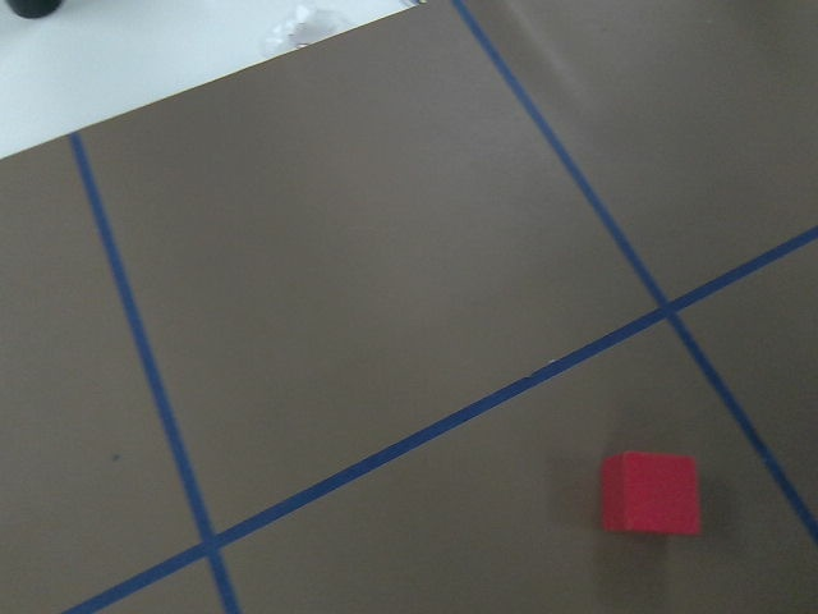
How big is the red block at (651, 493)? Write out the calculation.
Actual size ≈ 5.2 cm
Endpoints: (651, 453), (651, 531)
Apparent size = 531 - 453 = 78 px
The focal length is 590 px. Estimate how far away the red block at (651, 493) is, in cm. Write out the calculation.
Depth = focal length · actual size / apparent size = 590 · 5.2 / 78 = 39.3 cm
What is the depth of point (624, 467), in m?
0.415
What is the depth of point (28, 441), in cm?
44.4
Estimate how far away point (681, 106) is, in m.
0.567
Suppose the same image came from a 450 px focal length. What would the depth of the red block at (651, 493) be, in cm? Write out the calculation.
Depth = focal length · actual size / apparent size = 450 · 5.2 / 78 = 30.0 cm
